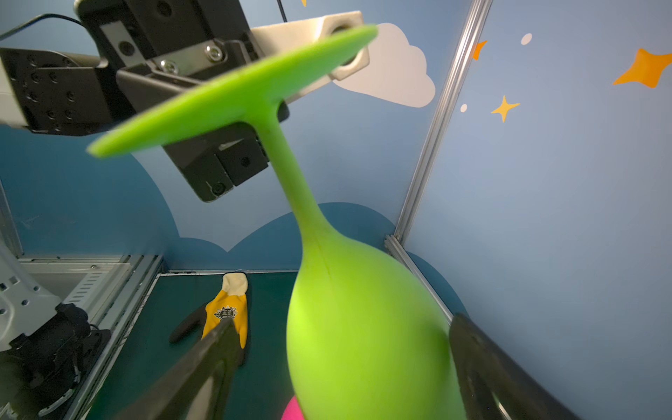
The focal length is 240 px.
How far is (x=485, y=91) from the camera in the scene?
550 mm

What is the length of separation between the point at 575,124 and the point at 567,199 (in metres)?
0.12

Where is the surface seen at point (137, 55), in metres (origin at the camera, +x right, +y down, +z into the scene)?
(-0.093, -0.068, 0.107)

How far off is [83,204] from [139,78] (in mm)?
710

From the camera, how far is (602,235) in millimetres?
360

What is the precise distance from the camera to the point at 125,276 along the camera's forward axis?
598 millimetres

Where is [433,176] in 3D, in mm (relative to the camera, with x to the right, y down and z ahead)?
(297, -99, 710)

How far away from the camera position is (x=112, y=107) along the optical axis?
166 millimetres

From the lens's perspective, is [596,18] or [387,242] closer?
[596,18]

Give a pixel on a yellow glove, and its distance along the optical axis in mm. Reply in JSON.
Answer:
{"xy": [228, 309], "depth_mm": 552}

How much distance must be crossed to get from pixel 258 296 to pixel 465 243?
540 millimetres

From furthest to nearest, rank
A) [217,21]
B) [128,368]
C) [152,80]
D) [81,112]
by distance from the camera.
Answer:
[128,368] → [81,112] → [217,21] → [152,80]

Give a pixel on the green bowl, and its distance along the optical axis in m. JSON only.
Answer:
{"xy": [364, 327], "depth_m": 0.086}

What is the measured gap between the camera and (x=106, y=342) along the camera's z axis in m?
0.47

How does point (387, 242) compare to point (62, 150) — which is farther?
point (387, 242)

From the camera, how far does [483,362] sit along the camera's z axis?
76 mm

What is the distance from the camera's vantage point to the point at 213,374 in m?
0.09

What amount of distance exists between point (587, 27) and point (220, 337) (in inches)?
24.94

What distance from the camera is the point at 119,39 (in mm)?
103
